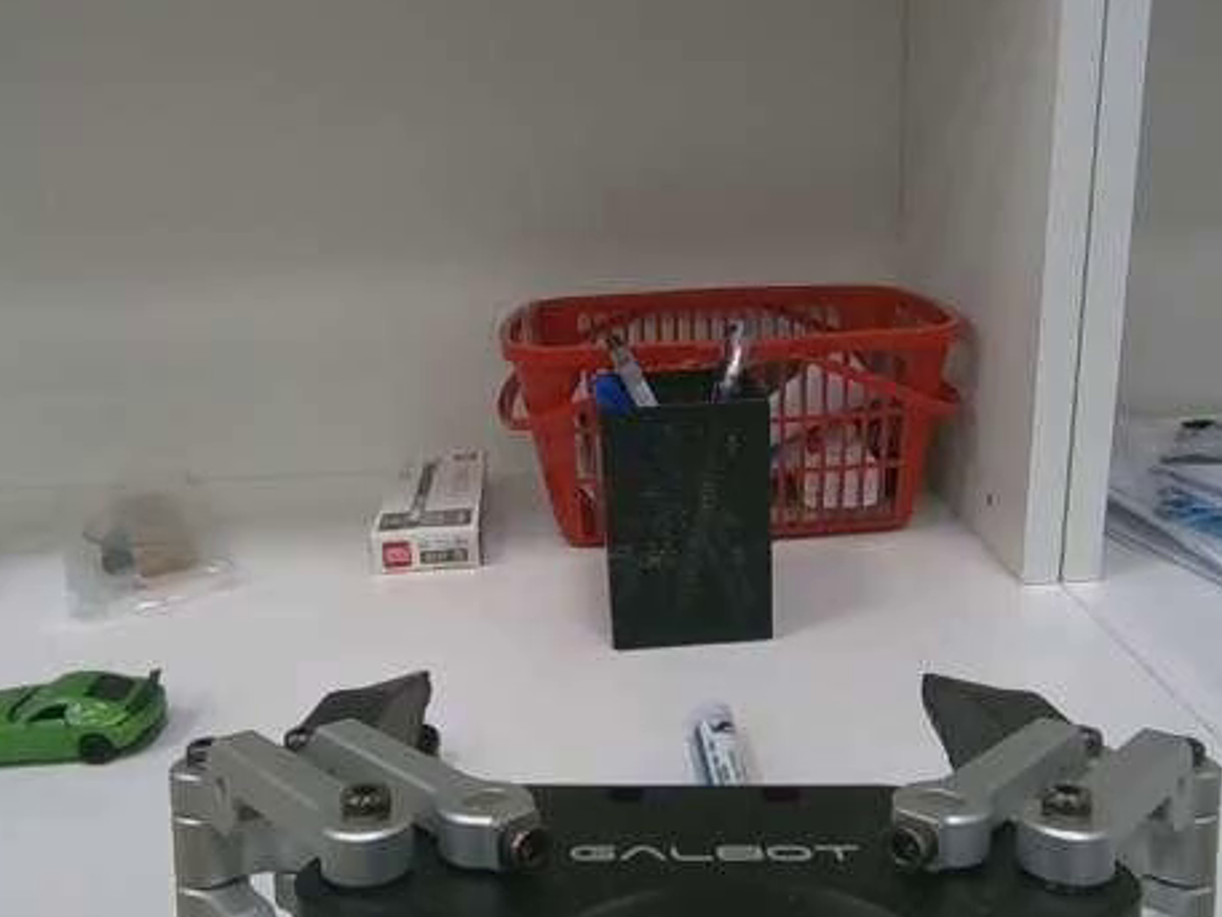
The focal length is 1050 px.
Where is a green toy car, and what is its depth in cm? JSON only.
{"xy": [49, 715], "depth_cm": 39.1}
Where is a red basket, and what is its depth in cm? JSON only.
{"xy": [857, 380], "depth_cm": 52.9}
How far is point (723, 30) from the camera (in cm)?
65.4
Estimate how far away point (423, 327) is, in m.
0.703
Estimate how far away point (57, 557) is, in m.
0.604
